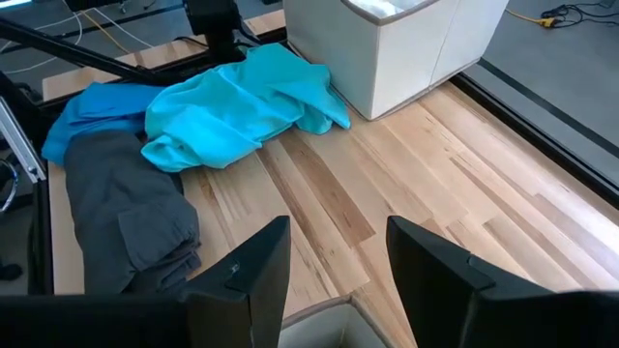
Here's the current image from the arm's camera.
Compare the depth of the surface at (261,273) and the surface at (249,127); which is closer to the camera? surface at (261,273)
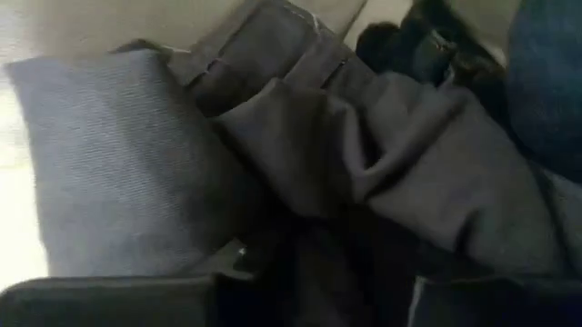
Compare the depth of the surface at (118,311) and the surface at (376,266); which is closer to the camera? surface at (118,311)
